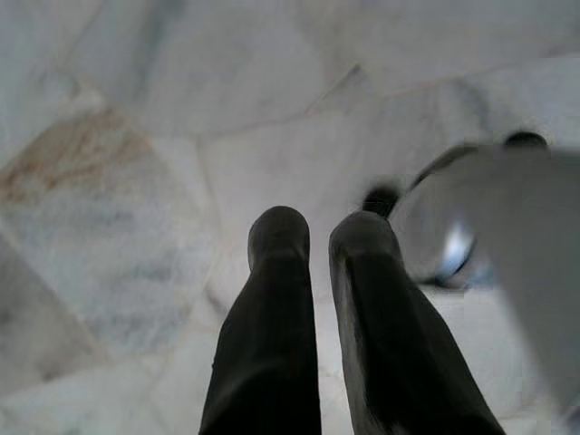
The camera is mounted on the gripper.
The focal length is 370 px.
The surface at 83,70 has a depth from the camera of 57.4 centimeters.
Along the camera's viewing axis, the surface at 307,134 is 57.9 centimeters out.
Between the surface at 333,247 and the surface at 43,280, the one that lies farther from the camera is the surface at 43,280.
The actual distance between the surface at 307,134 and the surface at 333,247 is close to 51.4 centimeters.
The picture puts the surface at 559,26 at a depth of 53.1 centimeters.
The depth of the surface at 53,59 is 57.3 centimeters.
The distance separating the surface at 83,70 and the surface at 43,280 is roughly 37.0 centimeters.
